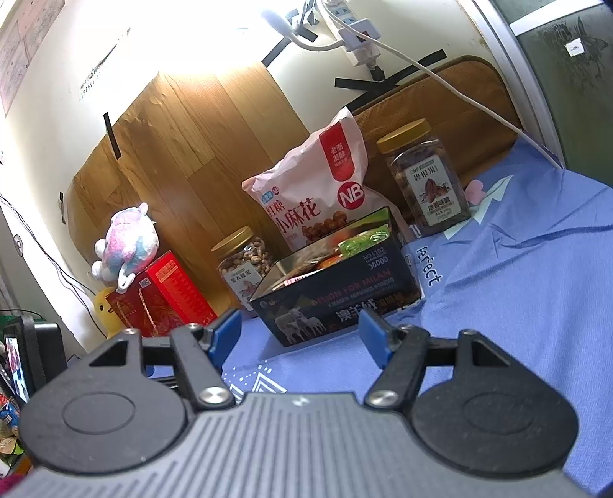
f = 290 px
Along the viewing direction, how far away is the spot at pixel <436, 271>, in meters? 0.315
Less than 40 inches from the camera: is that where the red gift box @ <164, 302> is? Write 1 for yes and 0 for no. 1
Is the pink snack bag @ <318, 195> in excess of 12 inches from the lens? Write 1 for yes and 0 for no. 1
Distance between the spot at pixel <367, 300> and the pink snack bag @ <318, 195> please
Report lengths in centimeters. 17.2
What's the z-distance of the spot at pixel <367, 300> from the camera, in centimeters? 30.7
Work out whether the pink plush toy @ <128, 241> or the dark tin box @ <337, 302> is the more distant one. pink plush toy
